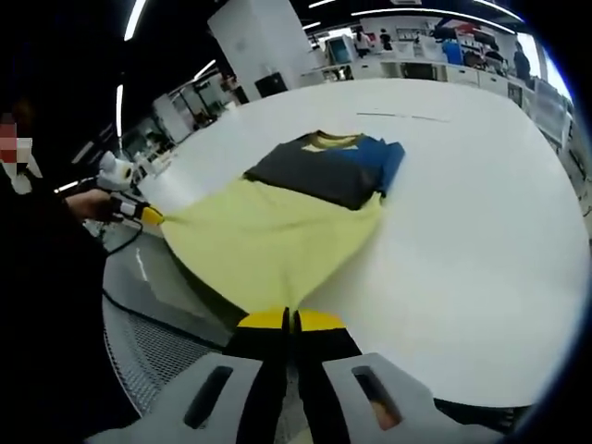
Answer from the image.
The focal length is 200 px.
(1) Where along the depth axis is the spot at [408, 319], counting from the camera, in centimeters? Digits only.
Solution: 15.6
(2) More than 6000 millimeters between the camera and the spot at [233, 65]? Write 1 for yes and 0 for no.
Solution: 0
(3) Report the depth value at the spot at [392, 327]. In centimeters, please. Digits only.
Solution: 15.8
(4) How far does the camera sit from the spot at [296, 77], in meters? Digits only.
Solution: 2.363
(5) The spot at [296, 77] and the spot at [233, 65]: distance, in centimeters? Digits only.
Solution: 122.9
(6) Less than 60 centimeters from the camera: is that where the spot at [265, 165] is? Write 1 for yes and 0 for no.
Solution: 1
